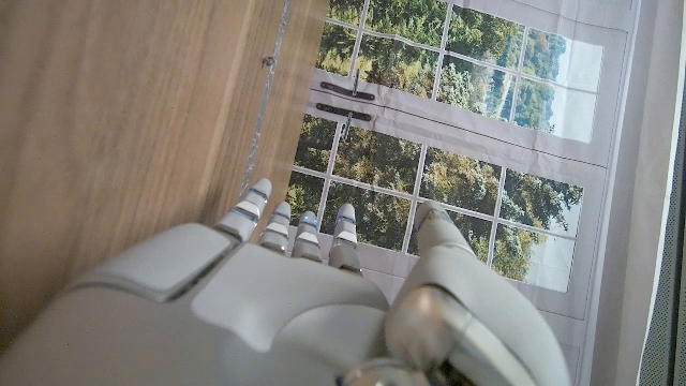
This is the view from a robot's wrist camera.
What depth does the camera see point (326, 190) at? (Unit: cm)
52.7 centimetres

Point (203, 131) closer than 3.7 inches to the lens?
No

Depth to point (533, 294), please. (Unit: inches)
21.8 inches

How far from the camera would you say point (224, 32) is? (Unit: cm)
15.8 centimetres

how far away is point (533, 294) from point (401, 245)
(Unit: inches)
13.0 inches

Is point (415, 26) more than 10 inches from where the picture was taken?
Yes

